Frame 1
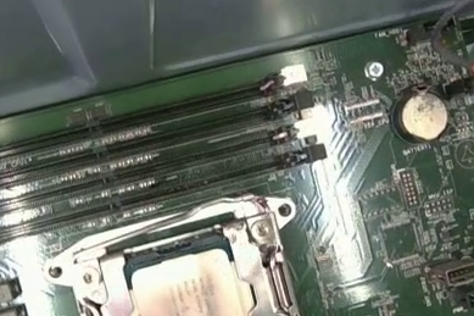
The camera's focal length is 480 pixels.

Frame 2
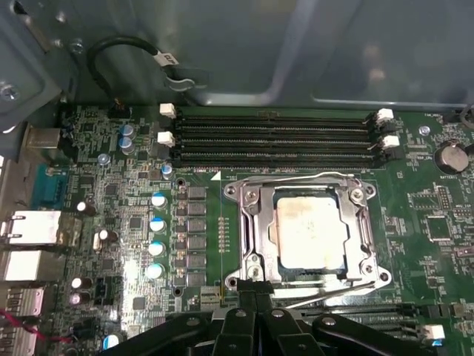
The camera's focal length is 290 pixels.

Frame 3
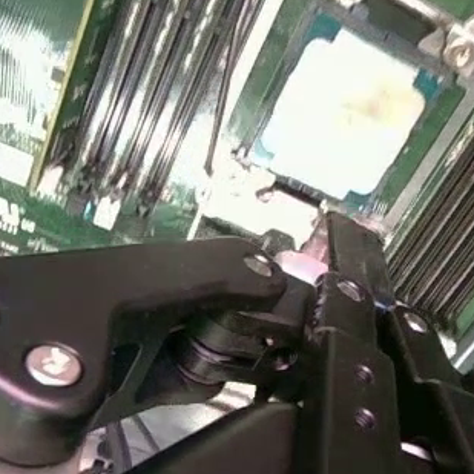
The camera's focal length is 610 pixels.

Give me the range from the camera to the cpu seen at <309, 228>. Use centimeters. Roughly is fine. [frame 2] 18 centimetres
